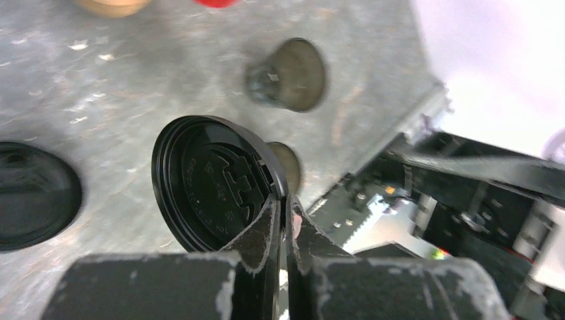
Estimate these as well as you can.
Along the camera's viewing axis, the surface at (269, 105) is 15.8 in out.
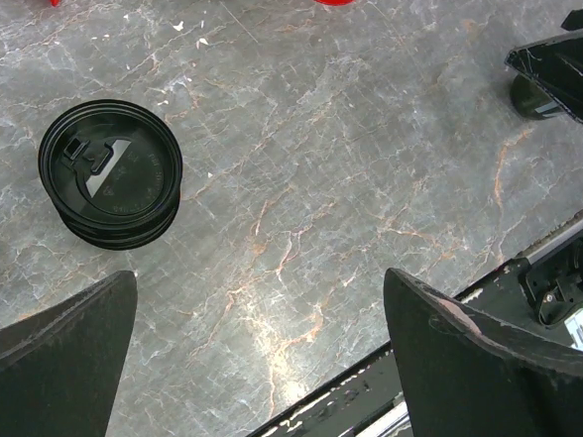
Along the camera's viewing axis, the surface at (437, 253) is 18.0 in out.
